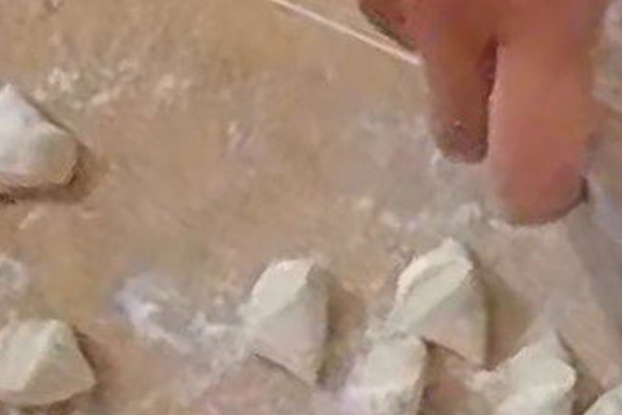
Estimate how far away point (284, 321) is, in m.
0.357
